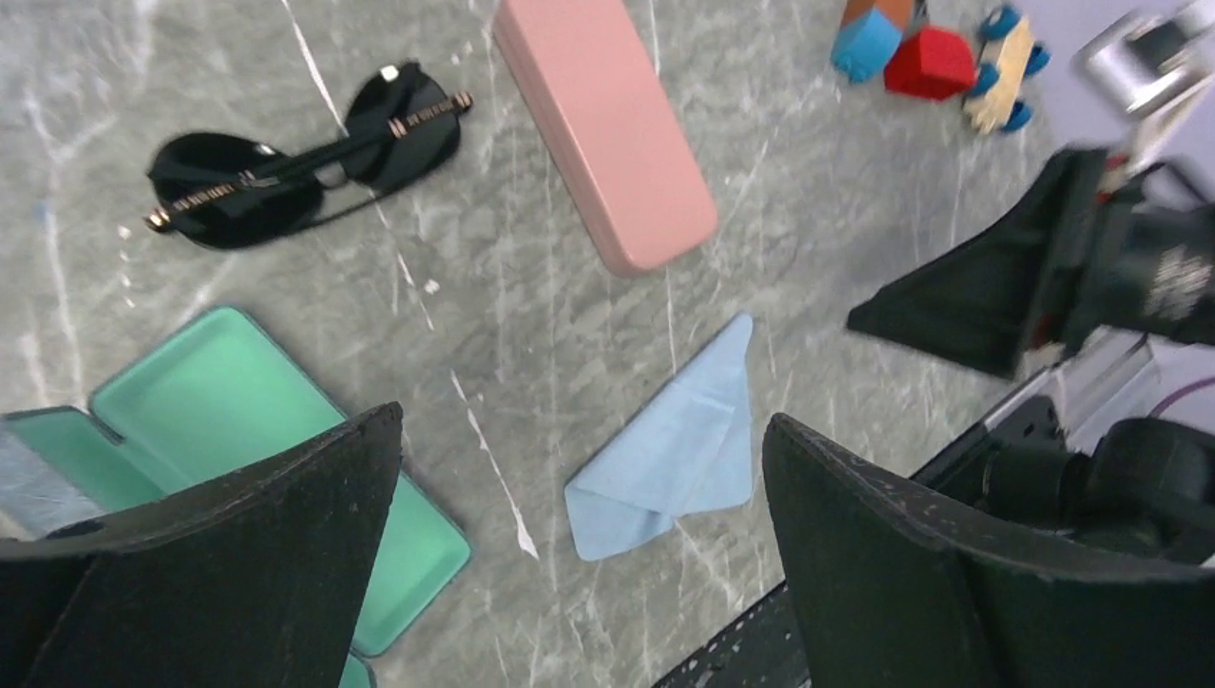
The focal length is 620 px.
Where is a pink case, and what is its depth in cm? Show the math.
Position in the image: (570, 46)
Edges: (549, 149), (664, 93)
Size in the image = √((664 - 549)² + (149 - 93)²) = 128 px
True size ≈ 7.2 cm
Depth = focal length · true size / size in the image = 620 · 7.2 / 128 = 34.9 cm
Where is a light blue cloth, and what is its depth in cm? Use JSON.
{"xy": [668, 472], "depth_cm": 36.6}
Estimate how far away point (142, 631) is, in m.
0.07
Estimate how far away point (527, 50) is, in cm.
31.2
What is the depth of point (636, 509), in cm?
35.6
